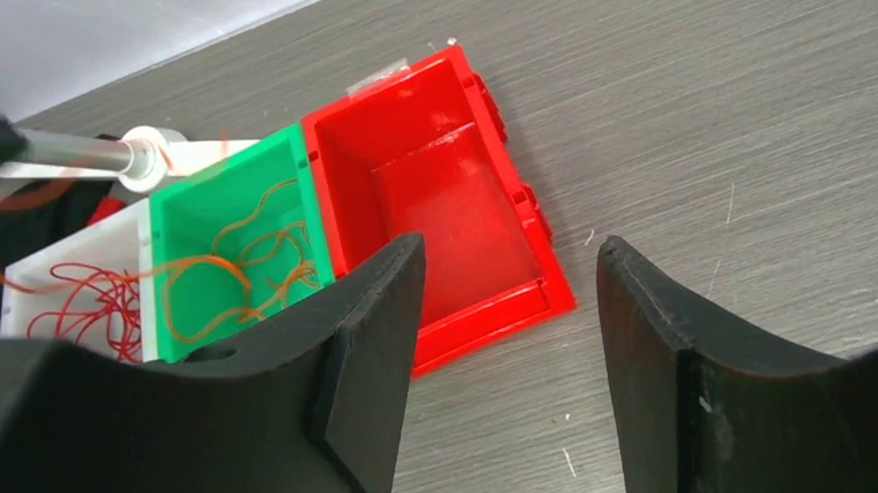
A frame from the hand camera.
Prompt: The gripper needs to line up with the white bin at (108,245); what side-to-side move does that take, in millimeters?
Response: left by 288

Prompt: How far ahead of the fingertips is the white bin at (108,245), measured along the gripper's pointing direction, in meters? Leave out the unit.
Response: 0.144

